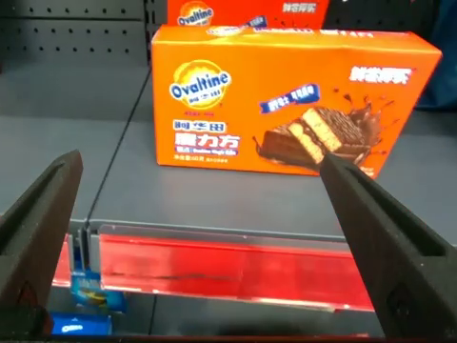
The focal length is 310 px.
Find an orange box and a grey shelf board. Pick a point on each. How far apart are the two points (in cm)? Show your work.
Orange box: at (274, 96), depth ≈ 20.6 cm
Grey shelf board: at (188, 200), depth ≈ 22.6 cm
Difference in the image plane ≈ 9.0 cm
Depth difference = 22.6 - 20.6 = 2.0 cm
Distance = √(difference in the image plane² + depth difference²) = √(9.0² + 2.0²) = 9.2 cm
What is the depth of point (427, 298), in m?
0.070
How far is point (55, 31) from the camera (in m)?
0.409
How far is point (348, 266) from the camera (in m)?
0.195
